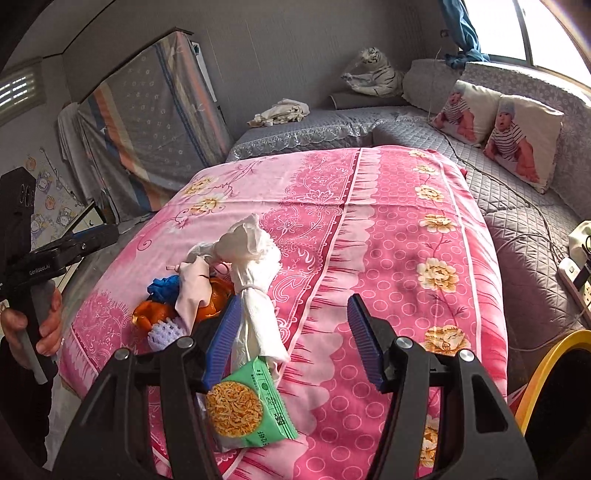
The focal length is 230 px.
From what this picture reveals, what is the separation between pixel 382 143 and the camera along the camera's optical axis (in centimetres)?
110.1

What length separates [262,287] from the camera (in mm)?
234

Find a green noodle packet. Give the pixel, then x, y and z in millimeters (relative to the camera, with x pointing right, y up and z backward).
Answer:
[247,402], at (-36, -124, -138)

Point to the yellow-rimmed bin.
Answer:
(543, 365)

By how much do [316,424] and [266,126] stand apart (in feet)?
6.12

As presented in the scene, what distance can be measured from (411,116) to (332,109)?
82.9 centimetres

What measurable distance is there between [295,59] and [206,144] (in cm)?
120.8

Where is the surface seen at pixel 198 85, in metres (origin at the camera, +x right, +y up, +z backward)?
(-0.820, 1.304, -1.465)

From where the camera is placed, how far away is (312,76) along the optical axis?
1.81 m

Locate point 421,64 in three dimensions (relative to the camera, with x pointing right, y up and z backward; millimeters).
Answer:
(1117, 1550, -1314)

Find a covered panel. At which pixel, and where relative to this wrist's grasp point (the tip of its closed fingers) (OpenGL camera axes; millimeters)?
(147,122), offset (-1363, 1122, -1429)

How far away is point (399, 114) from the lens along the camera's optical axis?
4.321 ft

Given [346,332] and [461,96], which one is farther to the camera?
[461,96]

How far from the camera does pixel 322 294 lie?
0.24 metres

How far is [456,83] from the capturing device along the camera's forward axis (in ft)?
2.79

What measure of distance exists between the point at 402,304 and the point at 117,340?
389mm

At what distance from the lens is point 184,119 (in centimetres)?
159.1

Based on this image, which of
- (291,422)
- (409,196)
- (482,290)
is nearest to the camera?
(291,422)

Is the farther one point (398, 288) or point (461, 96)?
point (461, 96)

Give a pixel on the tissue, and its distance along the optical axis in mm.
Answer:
(255, 266), 247 mm

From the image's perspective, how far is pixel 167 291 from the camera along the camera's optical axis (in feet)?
0.86
